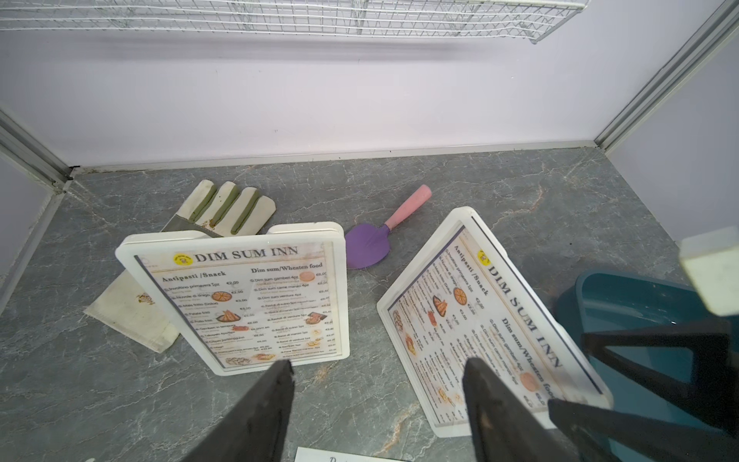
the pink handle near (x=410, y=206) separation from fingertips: 389 millimeters
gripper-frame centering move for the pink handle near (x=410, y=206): 68 millimeters to the right, then 93 millimeters down
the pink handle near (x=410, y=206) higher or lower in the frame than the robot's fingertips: higher
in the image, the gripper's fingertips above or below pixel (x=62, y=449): above
